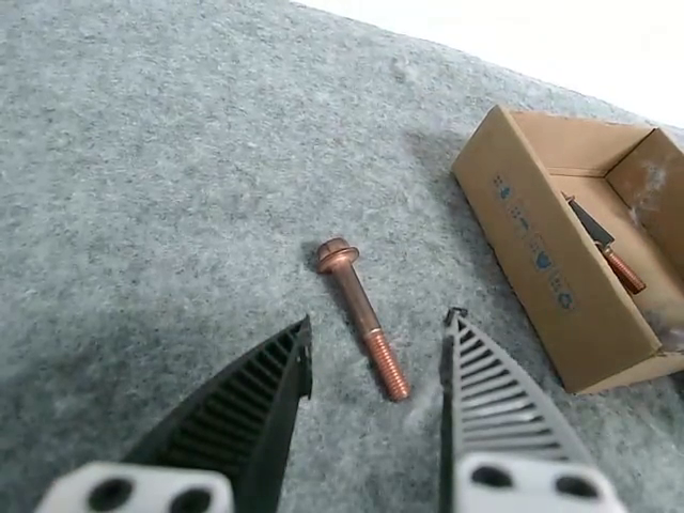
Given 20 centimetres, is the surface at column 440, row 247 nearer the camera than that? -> no
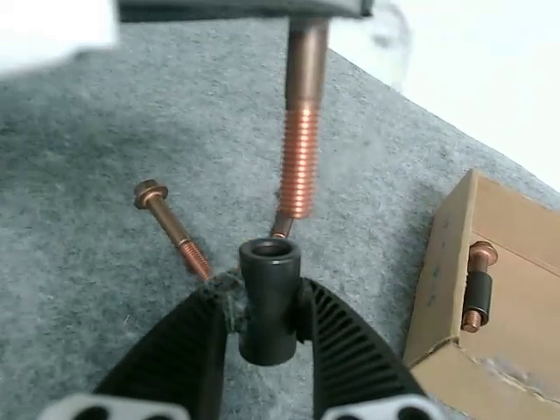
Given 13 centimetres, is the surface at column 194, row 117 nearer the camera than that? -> no
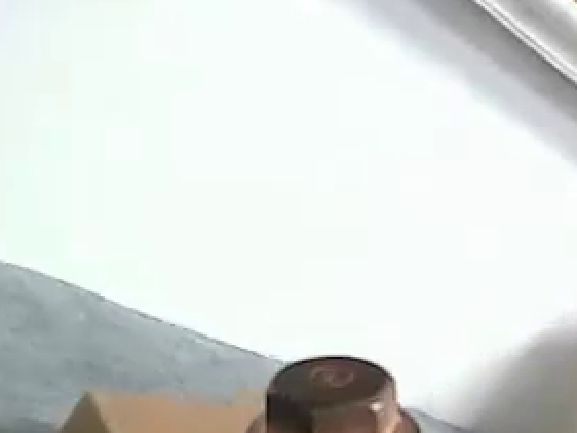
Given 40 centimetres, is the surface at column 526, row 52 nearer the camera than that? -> no
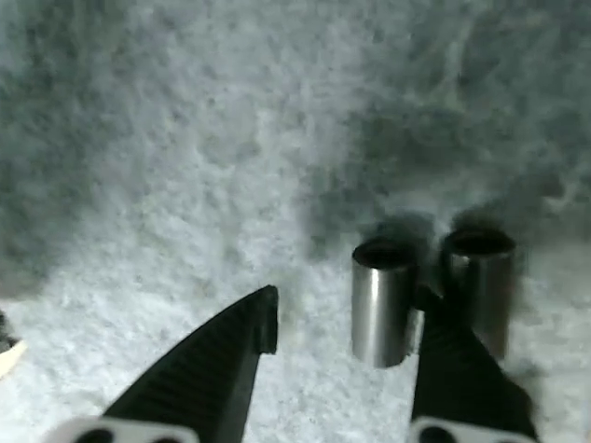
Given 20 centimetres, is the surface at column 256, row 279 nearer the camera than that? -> yes
